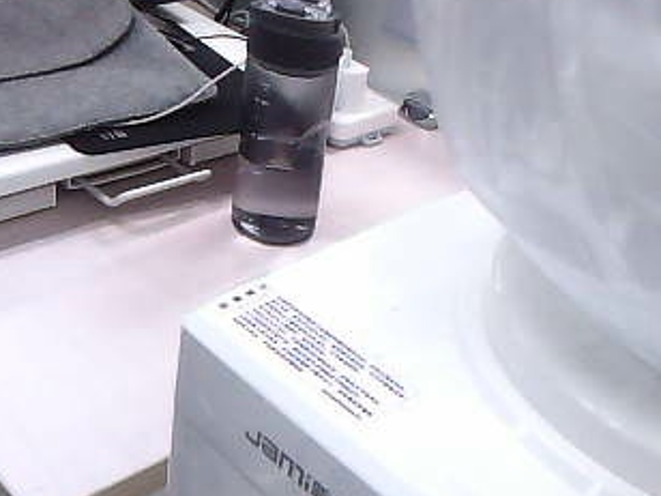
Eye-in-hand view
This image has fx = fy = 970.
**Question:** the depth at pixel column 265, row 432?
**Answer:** 331mm.

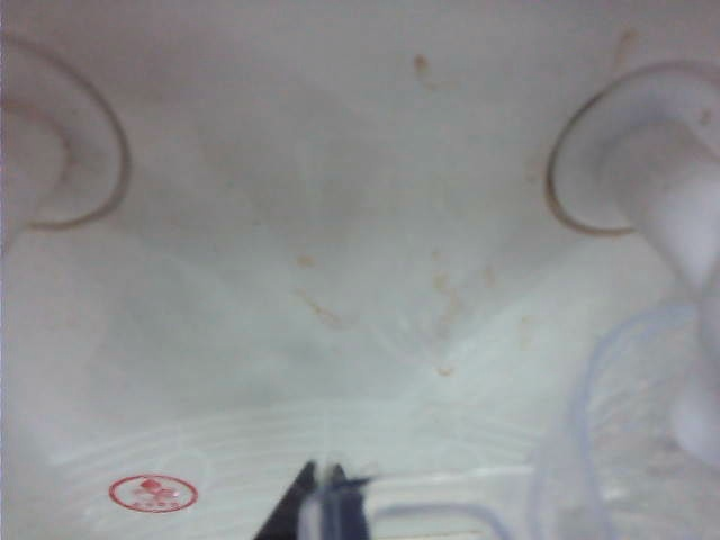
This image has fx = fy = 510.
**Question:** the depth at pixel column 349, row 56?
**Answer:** 76mm.

